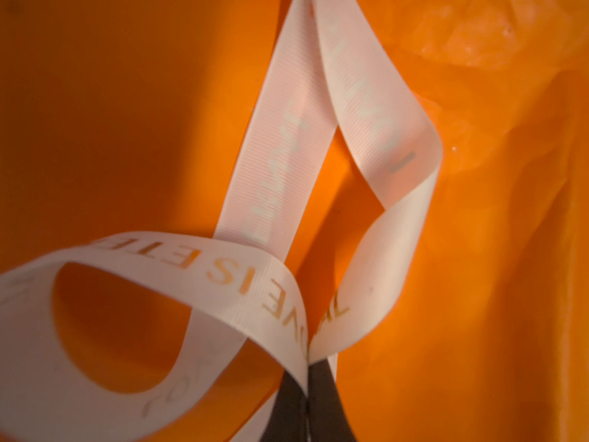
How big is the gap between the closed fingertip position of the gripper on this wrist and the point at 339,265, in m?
0.037

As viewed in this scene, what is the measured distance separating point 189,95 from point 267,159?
0.038 m

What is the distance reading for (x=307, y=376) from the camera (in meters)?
0.076

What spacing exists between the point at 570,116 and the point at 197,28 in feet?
0.414

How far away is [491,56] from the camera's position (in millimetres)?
72

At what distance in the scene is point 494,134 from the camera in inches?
3.07

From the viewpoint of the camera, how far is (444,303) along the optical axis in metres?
0.087

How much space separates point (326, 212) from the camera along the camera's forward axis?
9.5 cm

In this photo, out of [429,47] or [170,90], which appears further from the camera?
[170,90]

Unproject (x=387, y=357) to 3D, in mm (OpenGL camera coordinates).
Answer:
(37, -50, -97)

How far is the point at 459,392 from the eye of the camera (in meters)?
0.089

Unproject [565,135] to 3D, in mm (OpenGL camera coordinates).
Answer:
(85, 25, -74)

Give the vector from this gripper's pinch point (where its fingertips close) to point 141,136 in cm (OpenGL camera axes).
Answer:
(-6.3, 8.1, -0.5)

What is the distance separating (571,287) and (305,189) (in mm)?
89

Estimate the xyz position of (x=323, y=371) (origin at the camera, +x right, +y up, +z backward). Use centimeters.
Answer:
(0.9, -4.3, -7.6)

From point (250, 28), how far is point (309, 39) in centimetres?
2.2

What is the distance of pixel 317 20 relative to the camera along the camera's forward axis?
7.6 cm

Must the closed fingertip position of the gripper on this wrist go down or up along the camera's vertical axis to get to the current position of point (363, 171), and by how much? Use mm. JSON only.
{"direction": "up", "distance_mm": 66}

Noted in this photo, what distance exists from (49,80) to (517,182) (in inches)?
6.83

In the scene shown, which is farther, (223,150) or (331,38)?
(223,150)

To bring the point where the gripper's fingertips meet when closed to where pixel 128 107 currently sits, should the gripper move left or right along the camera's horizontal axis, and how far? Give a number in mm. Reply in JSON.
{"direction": "left", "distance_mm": 67}

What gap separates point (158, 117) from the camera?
9.8cm

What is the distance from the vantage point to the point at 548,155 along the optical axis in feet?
0.248

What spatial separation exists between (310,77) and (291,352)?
0.270 ft
